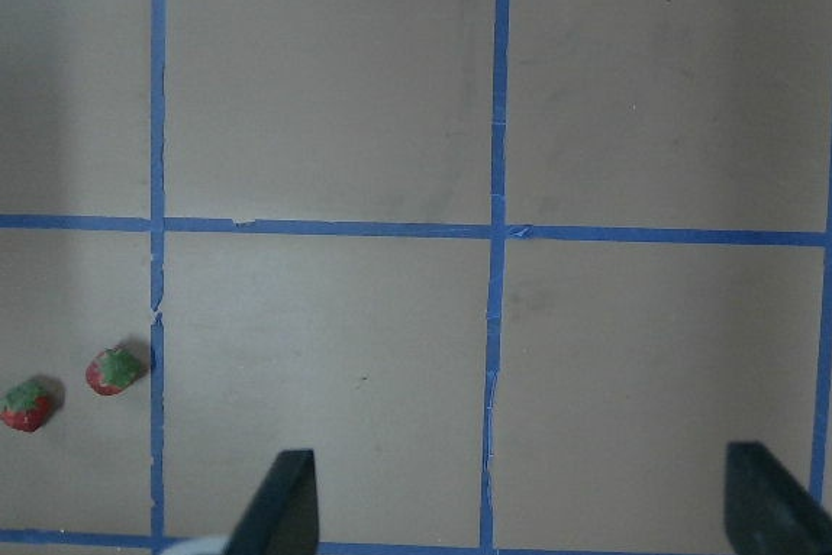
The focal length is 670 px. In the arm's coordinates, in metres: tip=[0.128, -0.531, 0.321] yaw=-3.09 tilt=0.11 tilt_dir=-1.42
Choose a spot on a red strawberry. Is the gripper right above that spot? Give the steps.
Red strawberry: at (26, 405)
Going straight down, the gripper lands at: (493, 301)
Error right in the image ≈ -0.327 m
Error up in the image ≈ -0.062 m
Image right, in the arm's axes = (cos(yaw), sin(yaw)) = (cos(-3.09), sin(-3.09)) = (-0.999, -0.052)
Image up, in the arm's axes = (-sin(yaw), cos(yaw)) = (0.052, -0.999)
Move = error right · image right + error up · image up = -0.327 · (-0.999, -0.052) + (-0.062) · (0.052, -0.999) = (0.323, 0.079) m
New position = tip + move = (0.128, -0.531) + (0.323, 0.079) = (0.451, -0.452) m
Distance to move = √(0.323² + 0.079²) = 0.333 m
Lined up (within 0.02 m)? 0.333 ≥ 0.02, so no
